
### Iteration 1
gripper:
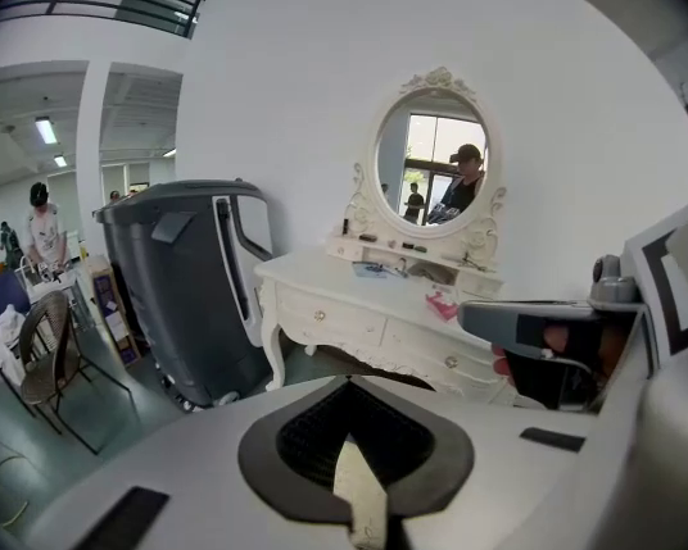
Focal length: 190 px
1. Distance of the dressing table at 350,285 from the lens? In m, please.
0.60 metres
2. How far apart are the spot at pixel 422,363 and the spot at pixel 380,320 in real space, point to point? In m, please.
0.18 metres
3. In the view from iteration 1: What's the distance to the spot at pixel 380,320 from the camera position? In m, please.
0.53 metres

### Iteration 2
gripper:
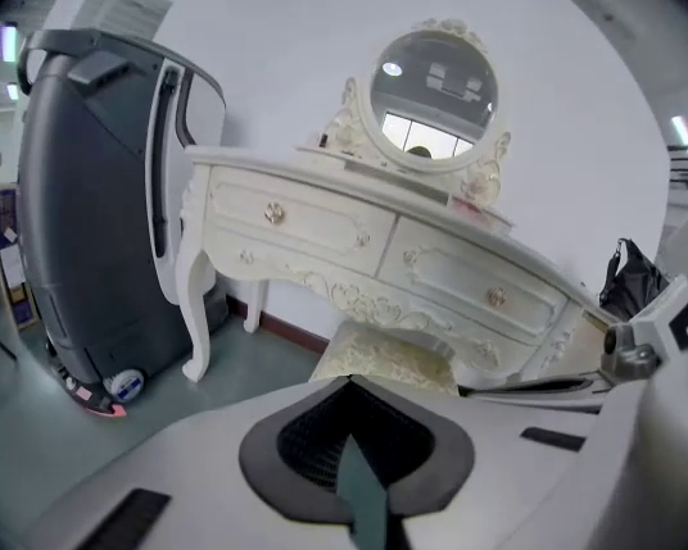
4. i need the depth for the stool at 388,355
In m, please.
0.44 metres
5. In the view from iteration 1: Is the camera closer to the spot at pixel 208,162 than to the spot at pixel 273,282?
No
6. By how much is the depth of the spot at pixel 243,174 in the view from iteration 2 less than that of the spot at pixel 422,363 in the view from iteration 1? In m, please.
0.19 metres
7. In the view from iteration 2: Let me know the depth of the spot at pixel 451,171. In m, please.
0.57 metres
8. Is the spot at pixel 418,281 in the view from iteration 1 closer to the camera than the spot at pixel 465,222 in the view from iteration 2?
No
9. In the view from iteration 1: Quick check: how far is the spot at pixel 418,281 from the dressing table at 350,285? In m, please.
0.26 metres
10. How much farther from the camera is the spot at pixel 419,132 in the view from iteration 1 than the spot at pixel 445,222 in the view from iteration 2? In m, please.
0.38 metres
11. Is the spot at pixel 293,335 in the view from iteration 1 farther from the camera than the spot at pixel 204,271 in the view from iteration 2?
Yes
